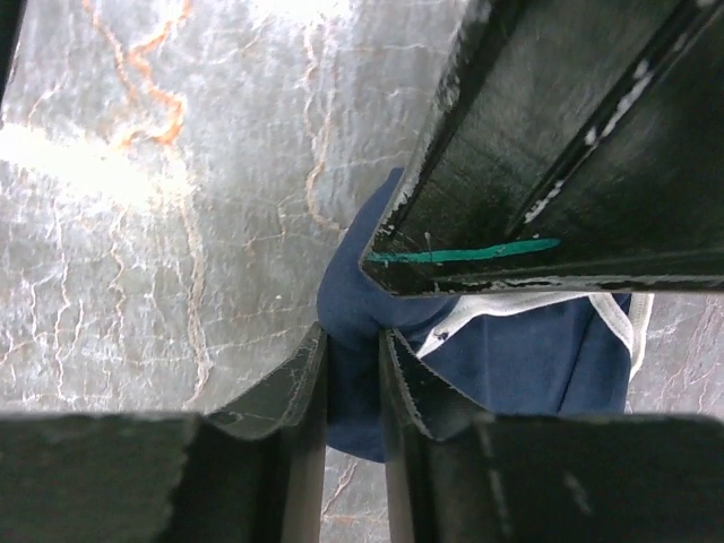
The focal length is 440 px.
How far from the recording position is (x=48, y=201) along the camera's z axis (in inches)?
4.89

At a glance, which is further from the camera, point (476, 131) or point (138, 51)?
point (138, 51)

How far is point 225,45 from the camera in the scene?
0.400 ft

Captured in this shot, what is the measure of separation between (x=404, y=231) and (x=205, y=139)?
7.1 centimetres

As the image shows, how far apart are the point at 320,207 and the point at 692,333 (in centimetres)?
17.9

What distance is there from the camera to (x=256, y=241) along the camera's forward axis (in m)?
0.141

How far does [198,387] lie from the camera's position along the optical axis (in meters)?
0.152

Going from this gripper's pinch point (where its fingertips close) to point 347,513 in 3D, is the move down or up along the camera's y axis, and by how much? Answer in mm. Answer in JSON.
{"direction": "down", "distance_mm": 81}

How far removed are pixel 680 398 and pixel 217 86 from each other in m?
0.240

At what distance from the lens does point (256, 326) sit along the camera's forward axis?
0.492ft

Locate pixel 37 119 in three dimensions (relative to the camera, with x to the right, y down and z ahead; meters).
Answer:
(-0.086, -0.041, 0.118)

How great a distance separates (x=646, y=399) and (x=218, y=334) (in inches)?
7.63

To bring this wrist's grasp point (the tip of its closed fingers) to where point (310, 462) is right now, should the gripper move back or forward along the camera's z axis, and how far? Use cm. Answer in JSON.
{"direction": "back", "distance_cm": 4.3}

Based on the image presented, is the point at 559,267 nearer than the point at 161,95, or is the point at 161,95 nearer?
the point at 559,267

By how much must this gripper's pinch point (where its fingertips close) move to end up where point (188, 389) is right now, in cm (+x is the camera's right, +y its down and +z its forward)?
(-5.7, 2.0, 0.3)

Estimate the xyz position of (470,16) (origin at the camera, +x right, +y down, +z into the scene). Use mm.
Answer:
(15, -36, 61)

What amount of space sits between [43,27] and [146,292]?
75 mm

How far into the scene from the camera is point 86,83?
117 mm

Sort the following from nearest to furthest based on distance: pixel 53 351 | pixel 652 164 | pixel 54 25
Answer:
1. pixel 652 164
2. pixel 54 25
3. pixel 53 351

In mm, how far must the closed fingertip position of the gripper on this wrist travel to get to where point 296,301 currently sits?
22

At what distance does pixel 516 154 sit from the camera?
0.234ft

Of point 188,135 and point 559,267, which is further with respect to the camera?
point 188,135

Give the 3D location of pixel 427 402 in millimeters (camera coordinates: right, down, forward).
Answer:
(13, 24, 83)

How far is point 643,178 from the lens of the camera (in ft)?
0.207

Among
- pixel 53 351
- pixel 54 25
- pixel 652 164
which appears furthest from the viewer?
pixel 53 351

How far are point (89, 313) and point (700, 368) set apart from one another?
257mm

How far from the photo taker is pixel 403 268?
0.326 feet
